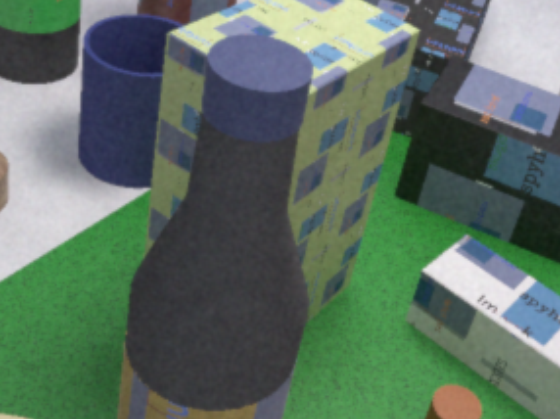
From this vantage point, how far off is the box at column 512, row 159?

around 54.2 cm

From this vantage point, how far off is the surface at column 443, row 355?

around 50.0 cm

From this vantage point, how far off is the surface at column 529, row 286?

around 49.1 cm

From this vantage point, how far off is the surface at column 496, row 288?

around 48.6 cm

From this vantage point, how far off is the surface at column 220, row 394?

around 30.7 cm

